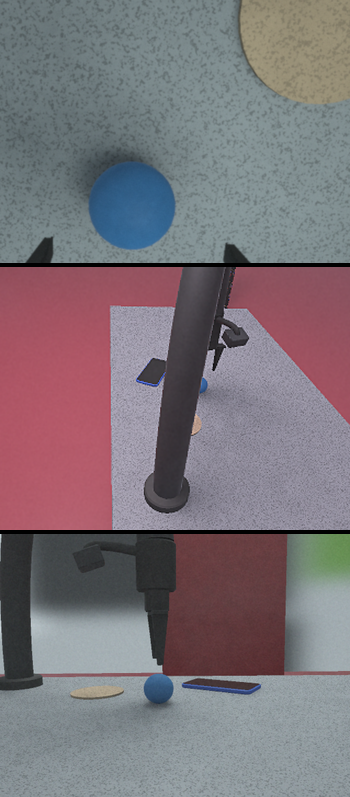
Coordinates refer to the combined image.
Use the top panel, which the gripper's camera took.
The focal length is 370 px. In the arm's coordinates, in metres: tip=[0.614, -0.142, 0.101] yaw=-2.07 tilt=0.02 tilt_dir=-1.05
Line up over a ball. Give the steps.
Ball: at (131, 205)
Spot straight below the gripper: (137, 226)
Offset right in the image ≈ -0.004 m
Offset up in the image ≈ 0.011 m
Image right, in the arm's axes = (cos(yaw), sin(yaw)) = (cos(-2.07), sin(-2.07)) = (-0.479, -0.878)
Image up, in the arm's axes = (-sin(yaw), cos(yaw)) = (0.878, -0.479)
Move = offset right * image right + offset up * image up = -0.004 * (-0.479, -0.878) + 0.011 * (0.878, -0.479) = (0.012, -0.002) m
Target = tip + move = (0.614, -0.142) + (0.012, -0.002) = (0.626, -0.144) m
Distance to move = sqrt(0.012^2 + (-0.002)^2) = 0.012 m
Lined up before the move (within 0.02 m)? 0.012 < 0.02, so yes
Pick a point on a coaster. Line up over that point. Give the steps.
Coaster: at (309, 30)
Spot straight below the gripper: (137, 226)
Offset right in the image ≈ 0.087 m
Offset up in the image ≈ 0.094 m
Image right, in the arm's axes = (cos(yaw), sin(yaw)) = (cos(-2.07), sin(-2.07)) = (-0.479, -0.878)
Image up, in the arm's axes = (-sin(yaw), cos(yaw)) = (0.878, -0.479)
Move = offset right * image right + offset up * image up = 0.087 * (-0.479, -0.878) + 0.094 * (0.878, -0.479) = (0.041, -0.121) m
Target = tip + move = (0.614, -0.142) + (0.041, -0.121) = (0.655, -0.263) m
Distance to move = sqrt(0.041^2 + (-0.121)^2) = 0.128 m
Lined up before the move (within 0.02 m)? 0.128 >= 0.02, so no
